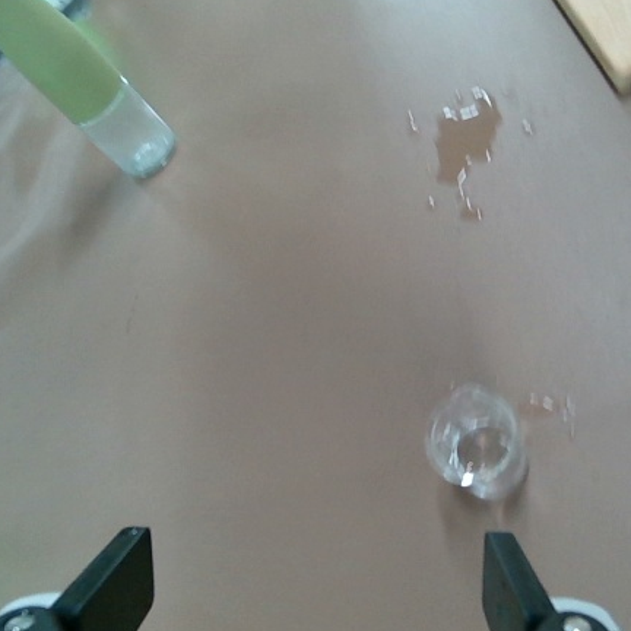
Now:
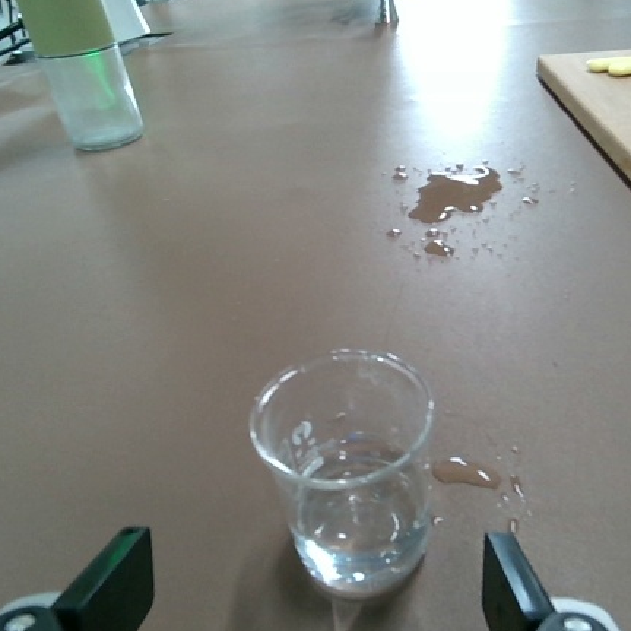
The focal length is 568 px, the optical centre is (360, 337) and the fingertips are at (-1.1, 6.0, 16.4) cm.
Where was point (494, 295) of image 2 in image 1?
[524, 250]
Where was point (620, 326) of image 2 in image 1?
[621, 254]
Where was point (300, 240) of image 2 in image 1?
[363, 234]
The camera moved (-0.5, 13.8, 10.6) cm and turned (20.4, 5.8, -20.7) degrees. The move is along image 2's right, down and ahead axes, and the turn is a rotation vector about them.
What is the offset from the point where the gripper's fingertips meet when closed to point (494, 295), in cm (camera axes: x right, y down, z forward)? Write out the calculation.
In image 1: (524, 250)
Lens distortion: small
With the camera's turn undone = (524, 250) rotated by (-20.4, -5.8, 20.7) degrees = (451, 504)
Shift in y = 504 − 295 = 209 px
Pixels from centre = 504 − 337 = 167 px
Depth = (focal length × move down − pixels from centre × move ahead) / shift = (568 × 13.8 − 167 × 10.6) / 209 = (7838.4 − 1770.2) / 209 = 6068.2 / 209 = 29.0 cm
Right of the camera = (x − centre x) × depth / focal length = (494 − 360) × 29.0 / 568 = 6.8 cm
Down from the camera = (y − centre y) × depth / focal length = (295 − 337) × 29.0 / 568 = -2.1 cm
Offset = (right, down, depth) − fingertips = (6.8, -2.1, 29.0) − (-1.1, 6.0, 16.4) = (7.9, -8.1, 12.6) cm
Between the fingers? no
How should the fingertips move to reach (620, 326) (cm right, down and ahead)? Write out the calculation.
In image 1: (621, 254)
Lens distortion: small
With the camera's turn undone = (621, 254) rotated by (-20.4, -5.8, 20.7) degrees = (539, 542)
Shift in y = 542 − 326 = 216 px
Pixels from centre = 542 − 337 = 205 px
Depth = (focal length × move down − pixels from centre × move ahead) / shift = (568 × 13.8 − 205 × 10.6) / 216 = (7838.4 − 2173) / 216 = 5665.4 / 216 = 26.2 cm
Right of the camera = (x − centre x) × depth / focal length = (620 − 360) × 26.2 / 568 = 12.0 cm
Down from the camera = (y − centre y) × depth / focal length = (326 − 337) × 26.2 / 568 = -0.5 cm
Offset = (right, down, depth) − fingertips = (12.0, -0.5, 26.2) − (-1.1, 6.0, 16.4) = (13.1, -6.5, 9.8) cm
Between the fingers? no
